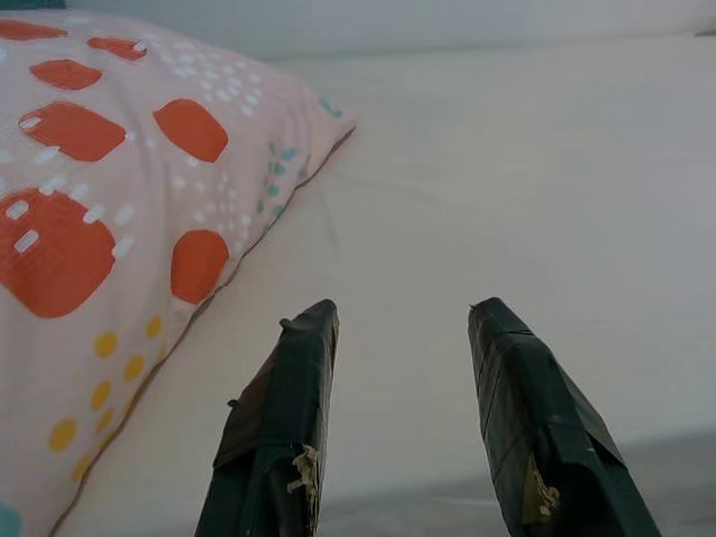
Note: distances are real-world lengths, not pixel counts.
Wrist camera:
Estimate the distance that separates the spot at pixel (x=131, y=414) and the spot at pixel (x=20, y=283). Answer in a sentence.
The 3D distance between the spot at pixel (x=131, y=414) and the spot at pixel (x=20, y=283) comes to 109 mm.
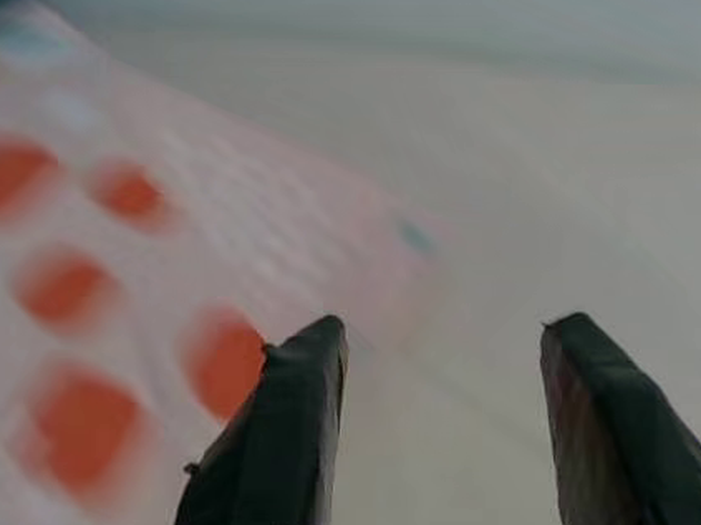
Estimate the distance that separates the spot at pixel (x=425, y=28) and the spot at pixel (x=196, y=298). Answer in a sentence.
The 3D distance between the spot at pixel (x=425, y=28) and the spot at pixel (x=196, y=298) comes to 634 mm.
